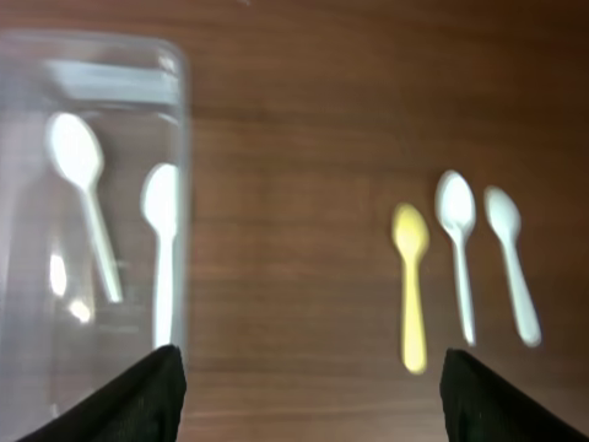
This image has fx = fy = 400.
<question>Estimate the camera's range to the point at <206, 360>. Use meters. Format: JSON</question>
<answer>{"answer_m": 0.357}</answer>
<question>Estimate the true distance between the point at <141, 291> and the point at <206, 360>. Use meters. Format: JSON</question>
<answer>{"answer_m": 0.084}</answer>
<question>Tell me the distance from the camera to the point at <95, 176>. Use meters. Format: JSON</question>
<answer>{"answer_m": 0.364}</answer>
<question>Tell me the distance from the camera to the point at <372, 408>. Use meters. Format: JSON</question>
<answer>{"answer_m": 0.368}</answer>
<question>In this picture, how far from the camera is the point at <223, 146>? Use meters. Format: JSON</question>
<answer>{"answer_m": 0.384}</answer>
